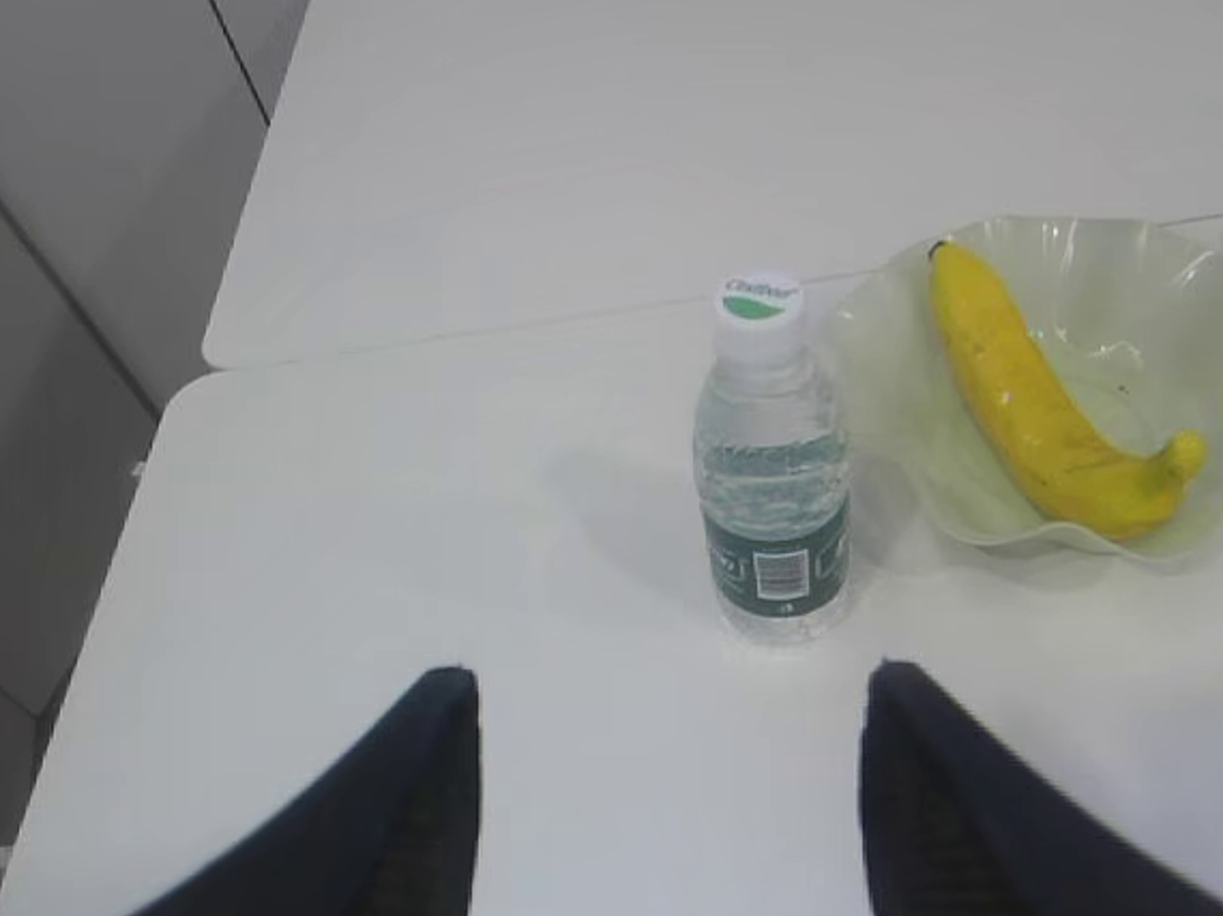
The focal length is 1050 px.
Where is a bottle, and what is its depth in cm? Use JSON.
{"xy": [769, 427], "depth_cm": 36.5}
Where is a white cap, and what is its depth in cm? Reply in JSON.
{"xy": [760, 305], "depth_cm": 33.6}
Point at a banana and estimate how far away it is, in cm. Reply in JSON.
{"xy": [1065, 466], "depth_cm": 45.0}
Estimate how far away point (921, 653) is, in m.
0.443
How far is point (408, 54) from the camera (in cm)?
85.0
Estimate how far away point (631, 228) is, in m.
0.663
